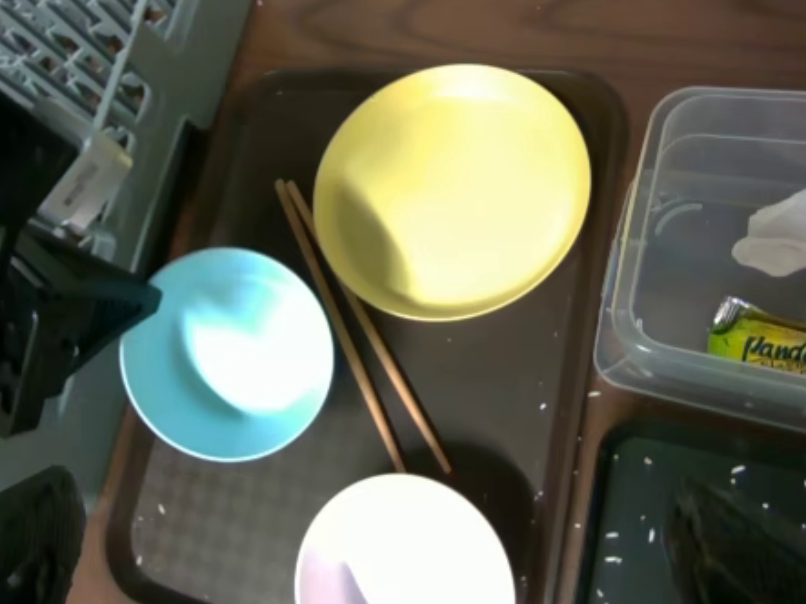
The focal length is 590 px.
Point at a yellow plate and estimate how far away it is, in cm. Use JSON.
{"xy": [453, 171], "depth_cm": 41.3}
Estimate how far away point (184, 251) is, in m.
0.466
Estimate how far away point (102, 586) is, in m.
0.417
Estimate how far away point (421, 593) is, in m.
0.343
